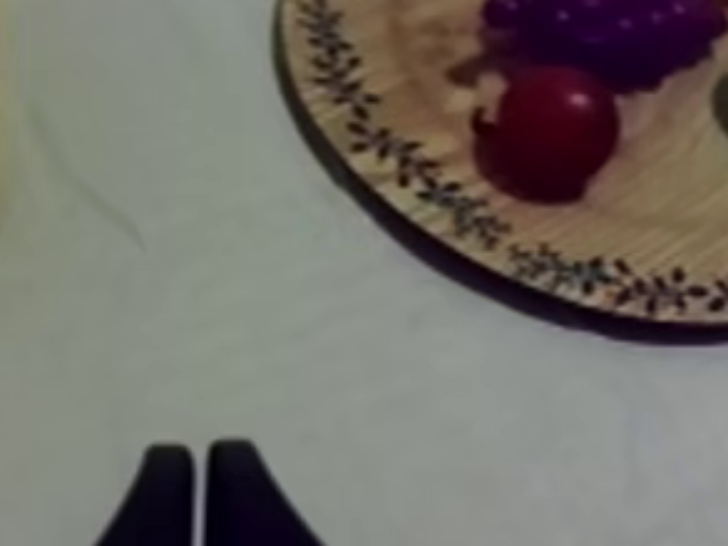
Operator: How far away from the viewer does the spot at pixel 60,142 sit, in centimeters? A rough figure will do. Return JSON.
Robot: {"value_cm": 38}
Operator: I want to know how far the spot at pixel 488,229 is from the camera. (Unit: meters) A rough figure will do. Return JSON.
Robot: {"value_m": 0.36}
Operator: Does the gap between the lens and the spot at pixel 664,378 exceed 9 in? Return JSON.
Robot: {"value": true}
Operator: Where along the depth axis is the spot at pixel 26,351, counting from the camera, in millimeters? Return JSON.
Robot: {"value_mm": 323}
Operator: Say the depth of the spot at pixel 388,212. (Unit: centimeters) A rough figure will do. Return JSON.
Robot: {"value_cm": 37}
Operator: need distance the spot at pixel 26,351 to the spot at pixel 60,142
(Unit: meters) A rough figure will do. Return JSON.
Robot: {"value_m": 0.10}
